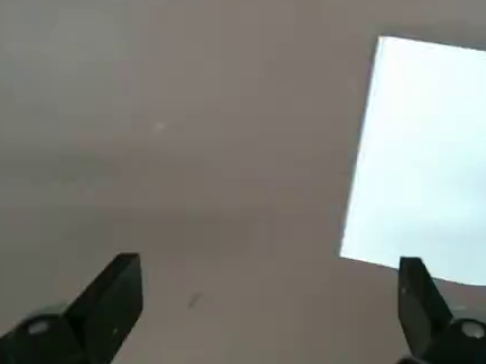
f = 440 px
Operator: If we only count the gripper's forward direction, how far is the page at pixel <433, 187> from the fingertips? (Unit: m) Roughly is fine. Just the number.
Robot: 0.25
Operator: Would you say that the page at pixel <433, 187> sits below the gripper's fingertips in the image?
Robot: no
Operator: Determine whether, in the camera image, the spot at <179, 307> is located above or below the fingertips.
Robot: below
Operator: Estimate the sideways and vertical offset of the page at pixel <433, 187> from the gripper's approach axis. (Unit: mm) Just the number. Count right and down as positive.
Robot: [131, 42]
